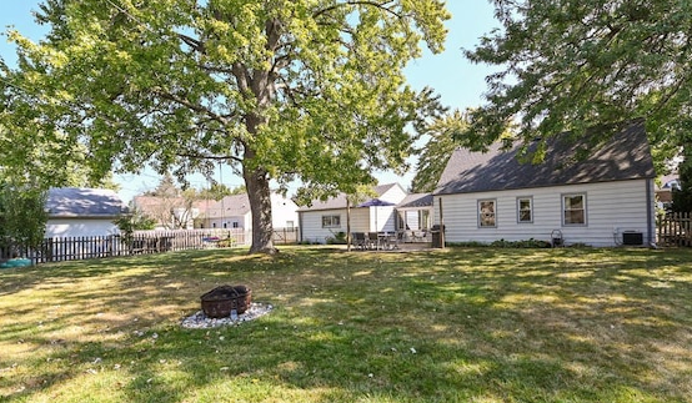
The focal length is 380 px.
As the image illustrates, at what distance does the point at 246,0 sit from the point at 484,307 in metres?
9.73

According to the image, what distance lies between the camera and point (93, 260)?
17.5 m

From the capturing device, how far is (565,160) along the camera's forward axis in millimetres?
15033

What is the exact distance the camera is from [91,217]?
22035 millimetres

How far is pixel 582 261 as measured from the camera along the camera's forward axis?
11.2 m

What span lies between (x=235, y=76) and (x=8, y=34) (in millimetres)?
5944

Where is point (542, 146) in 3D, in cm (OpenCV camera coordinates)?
(733, -205, 1401)

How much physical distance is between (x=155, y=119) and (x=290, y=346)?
374 inches

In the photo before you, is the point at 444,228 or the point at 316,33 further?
the point at 444,228

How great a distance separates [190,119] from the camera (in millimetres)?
11623

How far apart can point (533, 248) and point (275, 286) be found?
37.8 ft

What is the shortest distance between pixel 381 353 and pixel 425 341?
27.8 inches

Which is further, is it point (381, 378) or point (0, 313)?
point (0, 313)

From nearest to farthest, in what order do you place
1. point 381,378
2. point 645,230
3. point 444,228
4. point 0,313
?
point 381,378 → point 0,313 → point 645,230 → point 444,228

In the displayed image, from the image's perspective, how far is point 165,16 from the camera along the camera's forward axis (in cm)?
1046

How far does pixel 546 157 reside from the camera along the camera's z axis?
682 inches

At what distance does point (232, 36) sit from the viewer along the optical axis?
33.2ft

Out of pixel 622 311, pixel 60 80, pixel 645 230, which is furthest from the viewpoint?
pixel 645 230

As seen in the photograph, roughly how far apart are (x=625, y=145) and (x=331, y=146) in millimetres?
12436

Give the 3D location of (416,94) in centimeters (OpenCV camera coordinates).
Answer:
(271, -411, 1446)

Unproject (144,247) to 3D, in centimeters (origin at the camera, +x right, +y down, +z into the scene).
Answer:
(-1089, 249, 2103)

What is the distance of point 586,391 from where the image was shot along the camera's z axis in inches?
134
